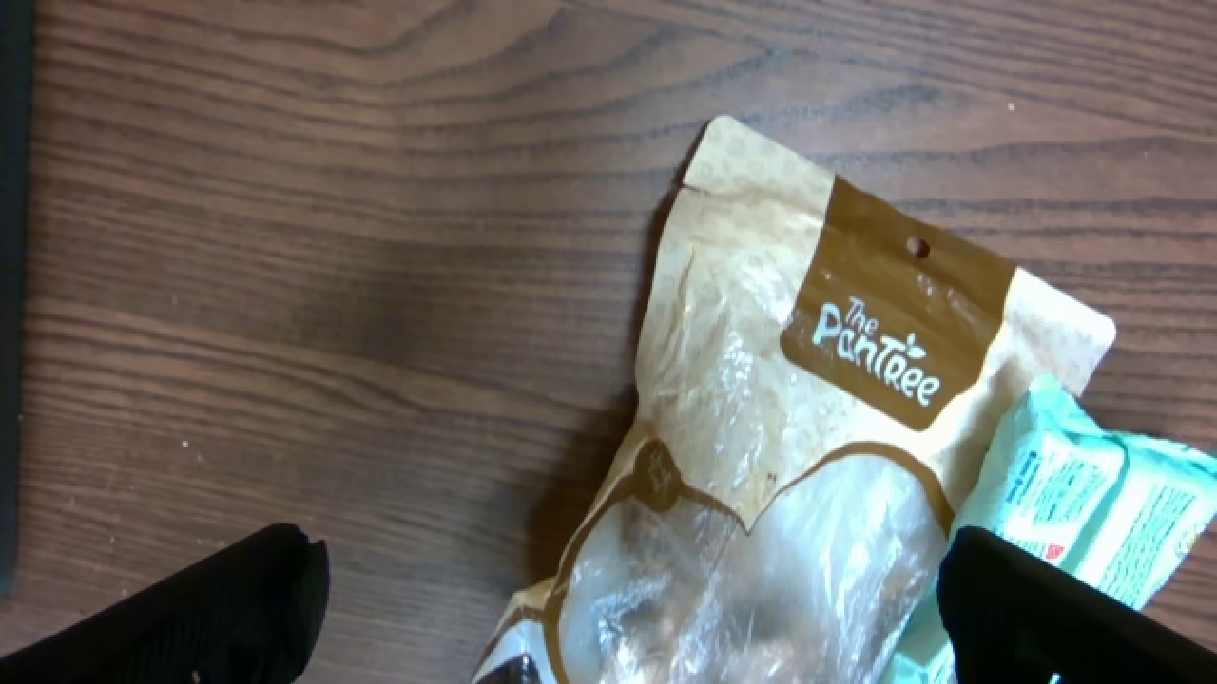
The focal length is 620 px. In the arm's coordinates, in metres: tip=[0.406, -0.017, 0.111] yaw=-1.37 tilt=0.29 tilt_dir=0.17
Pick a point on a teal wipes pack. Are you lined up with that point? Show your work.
Teal wipes pack: at (1092, 494)
Going straight down, the gripper lands at: (603, 385)
Gap right in the image ≈ 0.144 m
Gap up in the image ≈ -0.022 m
Image right, in the arm's axes = (cos(yaw), sin(yaw)) = (cos(-1.37), sin(-1.37)) = (0.199, -0.980)
Image up, in the arm's axes = (-sin(yaw), cos(yaw)) = (0.980, 0.199)
Move = gap right * image right + gap up * image up = 0.144 * (0.199, -0.980) + (-0.022) * (0.980, 0.199) = (0.007, -0.145) m
Target = tip + move = (0.406, -0.017) + (0.007, -0.145) = (0.413, -0.162) m
Distance to move = sqrt(0.007^2 + (-0.145)^2) = 0.145 m
Lined up (within 0.02 m)? 0.145 >= 0.02, so no
